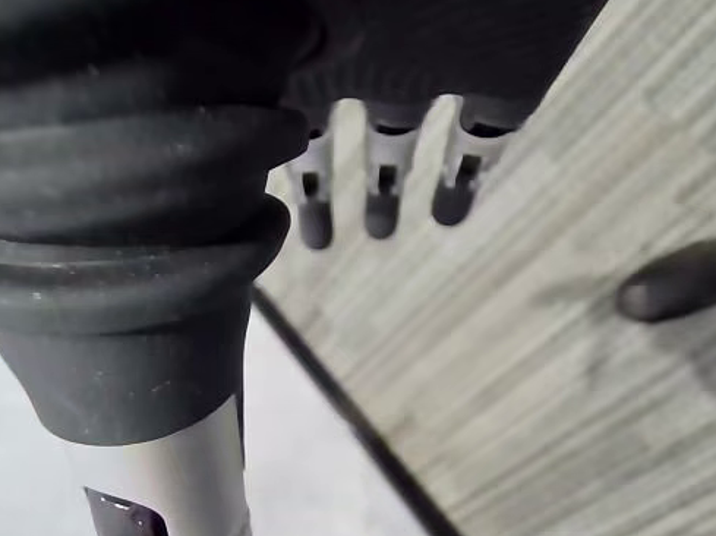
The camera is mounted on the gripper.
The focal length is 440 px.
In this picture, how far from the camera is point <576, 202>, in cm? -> About 56.0 cm.
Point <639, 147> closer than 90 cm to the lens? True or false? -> True.
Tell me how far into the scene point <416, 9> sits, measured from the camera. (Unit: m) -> About 0.076 m.
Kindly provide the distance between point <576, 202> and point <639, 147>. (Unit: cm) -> About 8.5 cm.
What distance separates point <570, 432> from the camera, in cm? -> About 57.7 cm.
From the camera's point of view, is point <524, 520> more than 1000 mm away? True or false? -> False.
